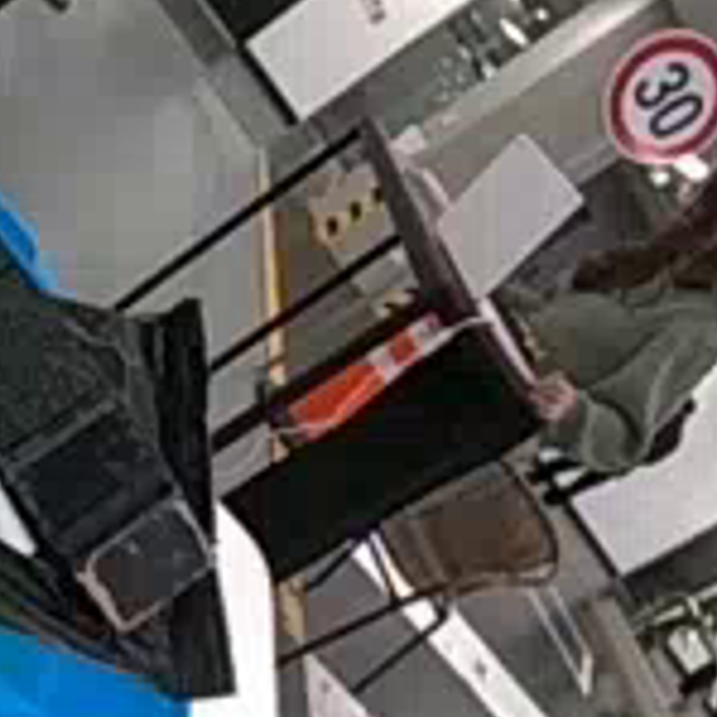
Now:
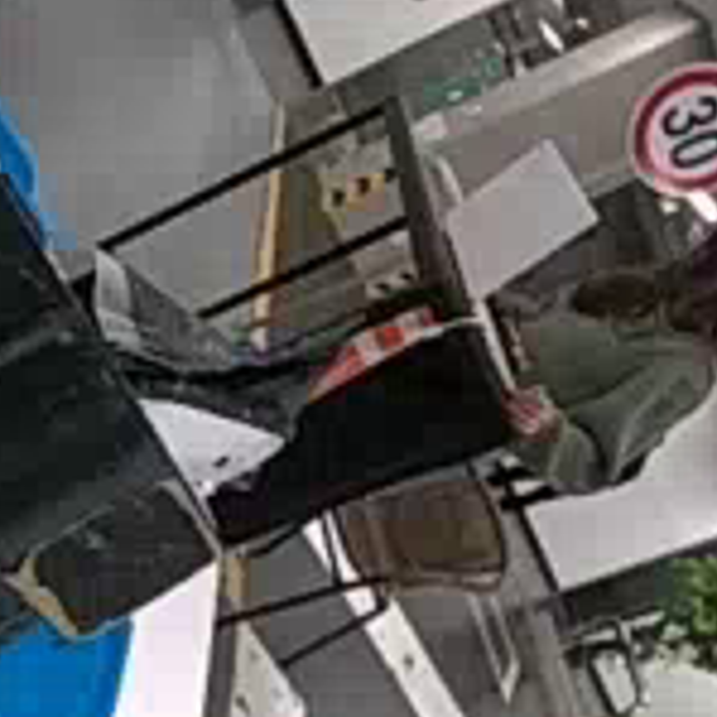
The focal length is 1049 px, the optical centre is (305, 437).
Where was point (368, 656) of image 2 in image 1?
[437, 669]
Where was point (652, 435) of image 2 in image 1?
[677, 398]
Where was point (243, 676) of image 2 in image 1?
[317, 708]
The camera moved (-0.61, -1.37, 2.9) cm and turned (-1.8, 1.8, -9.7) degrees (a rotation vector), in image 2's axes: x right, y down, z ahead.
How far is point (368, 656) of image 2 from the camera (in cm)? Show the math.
Match in image 1: (437, 669)
Lens distortion: small
Without the rotation = (437, 669) rotated by (1.8, -1.8, 9.7) degrees = (365, 650)
Shift in y = 650 - 656 = -6 px, too small to triangulate
Depth by eye ≈ 389.6 cm
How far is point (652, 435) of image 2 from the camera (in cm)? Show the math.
Match in image 1: (677, 398)
Lens distortion: small
Without the rotation = (677, 398) rotated by (1.8, -1.8, 9.7) degrees = (645, 426)
Shift in y = 426 - 435 = -9 px, too small to triangulate
Depth by eye ≈ 201.9 cm
